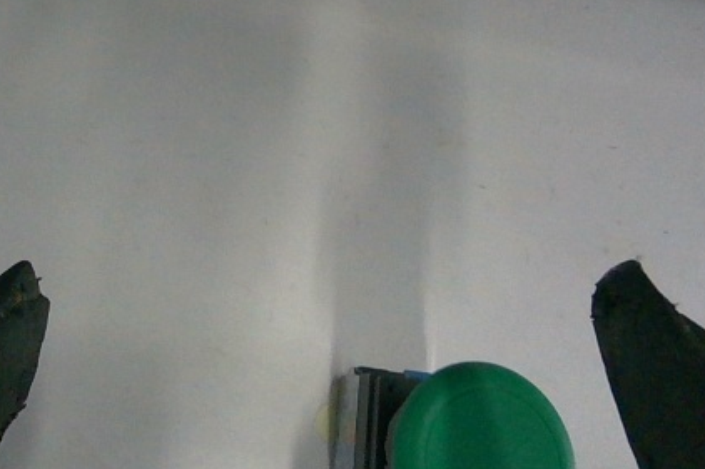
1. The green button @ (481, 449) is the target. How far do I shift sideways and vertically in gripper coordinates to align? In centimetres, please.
3.5 to the right, 4.8 down
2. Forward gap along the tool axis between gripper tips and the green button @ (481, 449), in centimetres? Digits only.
0.6
